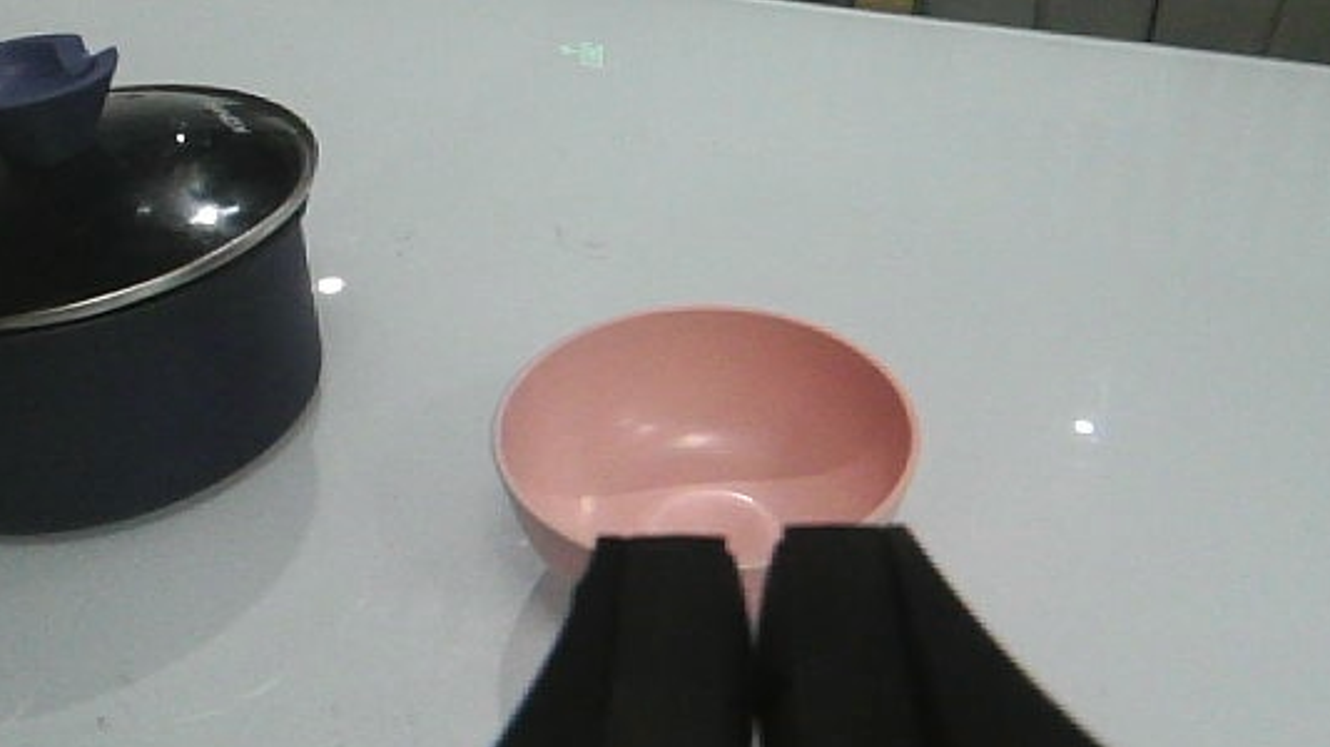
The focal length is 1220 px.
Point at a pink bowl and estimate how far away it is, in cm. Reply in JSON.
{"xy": [691, 422], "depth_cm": 44.4}
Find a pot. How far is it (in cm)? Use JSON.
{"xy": [130, 347], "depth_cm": 38.9}
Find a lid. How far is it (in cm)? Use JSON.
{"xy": [188, 178], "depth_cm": 43.9}
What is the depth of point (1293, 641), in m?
0.393
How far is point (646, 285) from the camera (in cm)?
56.9
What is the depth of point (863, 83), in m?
0.784
